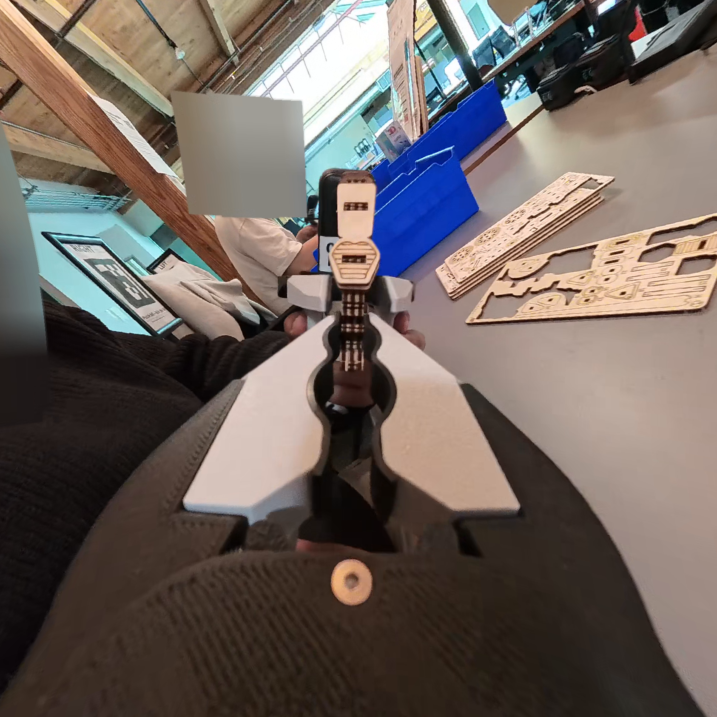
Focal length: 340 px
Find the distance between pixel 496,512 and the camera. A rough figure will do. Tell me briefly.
Roughly 6 centimeters.
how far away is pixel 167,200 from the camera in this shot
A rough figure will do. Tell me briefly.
Roughly 169 centimeters.
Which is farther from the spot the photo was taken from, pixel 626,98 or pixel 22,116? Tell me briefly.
Looks like pixel 22,116.
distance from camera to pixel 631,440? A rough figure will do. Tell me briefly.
Pixel 631,440 sits about 16 centimeters away.
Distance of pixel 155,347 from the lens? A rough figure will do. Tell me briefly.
About 39 centimeters.
